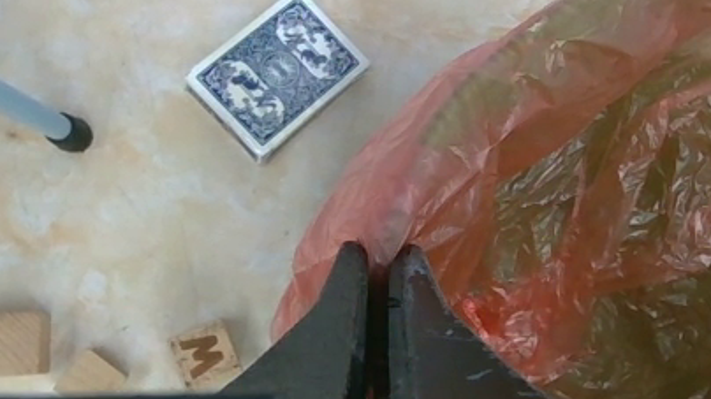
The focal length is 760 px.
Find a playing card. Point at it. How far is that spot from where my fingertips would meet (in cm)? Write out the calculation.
Where the fingertips would meet: pixel (385, 264), depth ≈ 14.9 cm
Playing card: pixel (287, 64), depth ≈ 44.5 cm
Forward = object depth − fingertip depth = 44.5 − 14.9 = 29.6 cm
Right of the fingertips ≈ -5.7 cm
Down from the fingertips ≈ -7.8 cm
Straight-line distance = √(forward² + right² + down²) = √(29.6² + (-5.7)² + (-7.8)²) = 31.1 cm
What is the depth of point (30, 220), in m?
0.405
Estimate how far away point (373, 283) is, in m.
0.127
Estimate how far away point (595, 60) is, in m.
0.177
